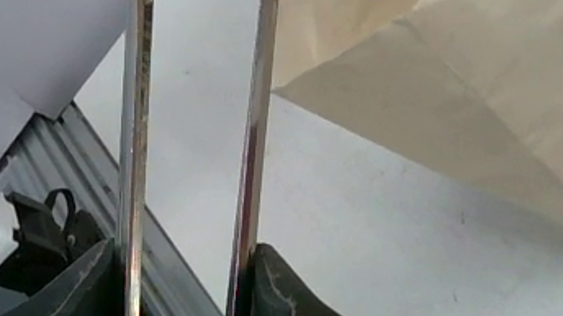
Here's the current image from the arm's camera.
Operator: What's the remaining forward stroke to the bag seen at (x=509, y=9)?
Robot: about 10.0 cm
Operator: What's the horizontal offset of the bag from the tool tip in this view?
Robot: right 10.5 cm
